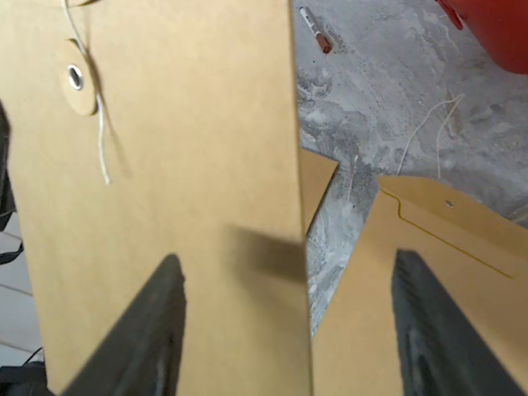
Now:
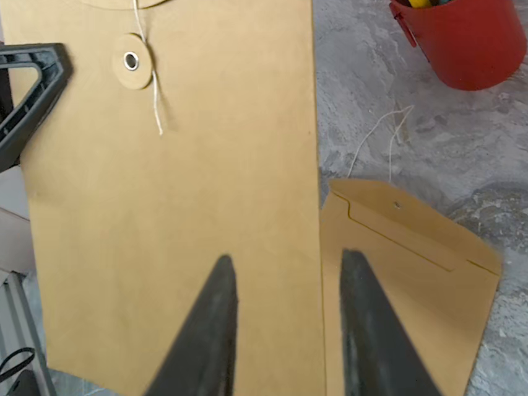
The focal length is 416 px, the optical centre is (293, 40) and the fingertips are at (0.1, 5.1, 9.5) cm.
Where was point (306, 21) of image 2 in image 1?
[279, 9]
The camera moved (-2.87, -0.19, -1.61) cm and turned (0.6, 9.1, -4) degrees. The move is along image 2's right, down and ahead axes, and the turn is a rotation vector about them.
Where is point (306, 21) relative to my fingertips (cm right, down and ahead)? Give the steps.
In image 1: (279, 9)
Lens distortion: small
Corrected for the turn = (279, 9) rotated by (-0.6, -9.1, 4) degrees = (214, 10)
Shift in x = 214 - 306 = -92 px
Pixels from centre = 214 - 293 = -79 px
Depth = (focal length × move right - pixels from centre × move ahead) / shift = (416 × (-2.87) - (-79) × (-1.61)) / (-92) = (-1193.92 - 127.19) / (-92) = -1321.11 / (-92) = 14.4 cm
Right of the camera = (x - centre x) × depth / focal length = (306 - 293) × 14.4 / 416 = 0.5 cm
Down from the camera = (y - centre y) × depth / focal length = (21 - 40) × 14.4 / 416 = -0.7 cm
From the fingertips = (right, down, depth) - fingertips = (0.5, -0.7, 14.4) - (0.1, 5.1, 9.5) = (0.4, -5.8, 4.9) cm
Between the fingers? no
